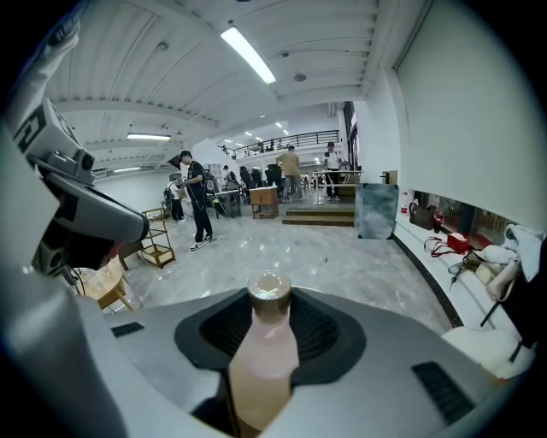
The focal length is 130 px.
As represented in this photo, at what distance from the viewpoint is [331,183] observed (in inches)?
114.74

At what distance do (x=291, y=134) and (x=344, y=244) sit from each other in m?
4.918

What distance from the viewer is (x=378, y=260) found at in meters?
1.172

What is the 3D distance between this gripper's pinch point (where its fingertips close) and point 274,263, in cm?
134.7

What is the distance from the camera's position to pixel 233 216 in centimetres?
371.6

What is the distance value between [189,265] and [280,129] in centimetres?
548.9

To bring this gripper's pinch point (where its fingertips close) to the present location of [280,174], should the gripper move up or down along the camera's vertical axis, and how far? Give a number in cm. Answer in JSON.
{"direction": "up", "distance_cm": 143.4}

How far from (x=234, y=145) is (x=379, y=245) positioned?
19.633 feet

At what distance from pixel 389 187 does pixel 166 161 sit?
22.171ft

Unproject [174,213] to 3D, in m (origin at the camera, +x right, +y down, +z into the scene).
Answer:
(-3.388, -0.339, 3.768)

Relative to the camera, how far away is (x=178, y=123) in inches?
93.36

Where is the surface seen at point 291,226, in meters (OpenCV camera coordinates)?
(0.320, 0.057, 2.473)

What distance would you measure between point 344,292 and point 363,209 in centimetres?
121.3

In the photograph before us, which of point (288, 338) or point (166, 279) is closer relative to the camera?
point (288, 338)

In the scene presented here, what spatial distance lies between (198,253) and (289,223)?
1.717m

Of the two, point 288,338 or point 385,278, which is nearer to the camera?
point 288,338

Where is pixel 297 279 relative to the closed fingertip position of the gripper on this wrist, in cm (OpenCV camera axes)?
(22.2, 46.0, 101.8)

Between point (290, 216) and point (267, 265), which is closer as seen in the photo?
point (267, 265)

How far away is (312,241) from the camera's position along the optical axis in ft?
5.874

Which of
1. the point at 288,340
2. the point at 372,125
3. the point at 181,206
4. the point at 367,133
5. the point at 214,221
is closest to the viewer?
the point at 288,340

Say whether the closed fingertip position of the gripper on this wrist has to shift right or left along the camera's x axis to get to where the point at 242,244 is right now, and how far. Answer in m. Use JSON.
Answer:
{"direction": "left", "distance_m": 0.486}

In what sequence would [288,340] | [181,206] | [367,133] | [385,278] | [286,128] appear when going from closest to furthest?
[288,340], [385,278], [367,133], [181,206], [286,128]

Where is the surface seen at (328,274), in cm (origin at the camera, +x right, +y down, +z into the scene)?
(51.3, 48.1, 112.8)

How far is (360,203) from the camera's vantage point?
167.7cm

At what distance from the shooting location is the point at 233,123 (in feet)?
9.492

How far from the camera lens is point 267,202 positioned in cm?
293.4

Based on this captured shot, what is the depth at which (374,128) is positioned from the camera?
1.751 m
